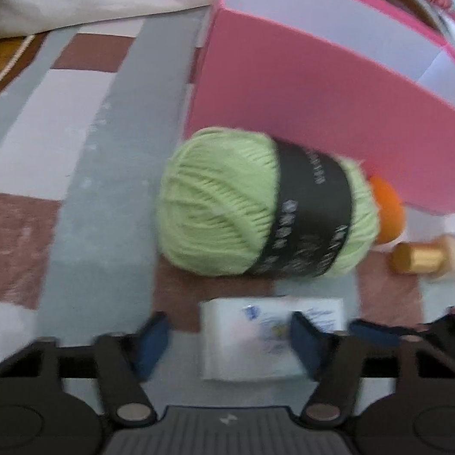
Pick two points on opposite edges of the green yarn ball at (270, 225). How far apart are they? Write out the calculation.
Real size ≈ 6.6 cm
Opposite edges: (269, 276), (272, 137)
Size in the image = √((272 - 269)² + (276 - 137)²) = 139 px
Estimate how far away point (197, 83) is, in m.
0.17
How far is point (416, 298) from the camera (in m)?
0.22
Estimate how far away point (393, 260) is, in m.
0.22
